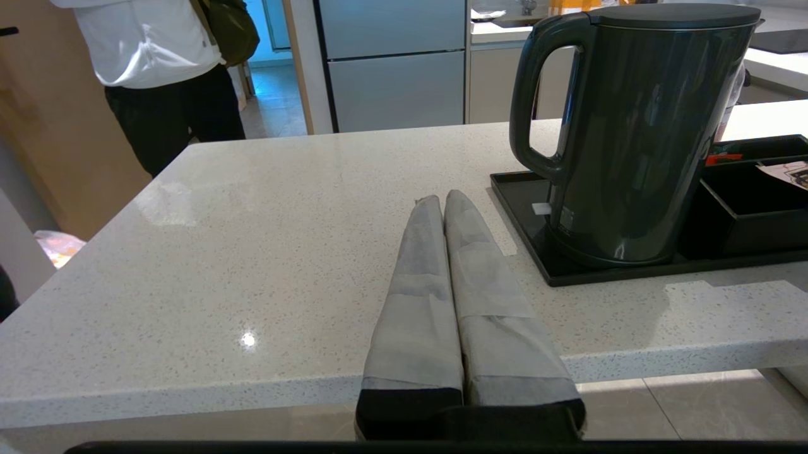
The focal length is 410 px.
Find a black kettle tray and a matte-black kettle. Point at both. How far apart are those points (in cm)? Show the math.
Black kettle tray: pixel (520, 188), depth ≈ 61.0 cm
Matte-black kettle: pixel (660, 52), depth ≈ 32.5 cm
Gap in the image plane ≈ 8.5 cm
Depth gap = 61.0 - 32.5 = 28.5 cm
Total distance = √(gap in the image plane² + depth gap²) = √(8.5² + 28.5²) = 29.7 cm
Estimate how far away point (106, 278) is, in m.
0.48
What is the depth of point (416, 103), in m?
2.09
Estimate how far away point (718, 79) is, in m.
0.34
